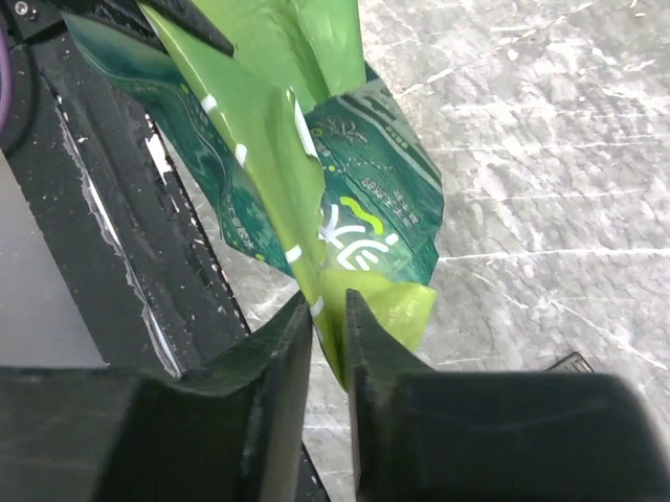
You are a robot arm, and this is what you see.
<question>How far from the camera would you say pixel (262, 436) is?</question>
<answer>It's 0.061m away.</answer>
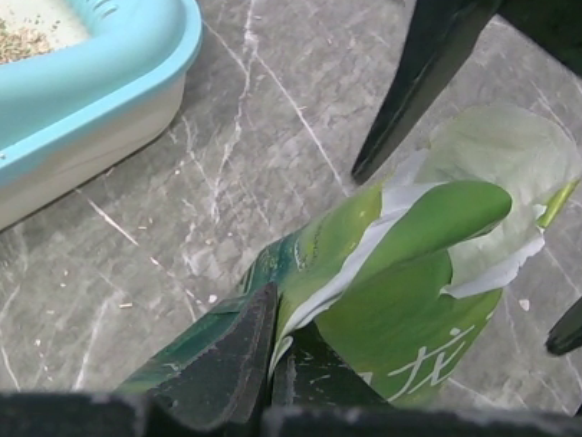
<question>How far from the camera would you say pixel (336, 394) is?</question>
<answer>It's 0.080m away.</answer>
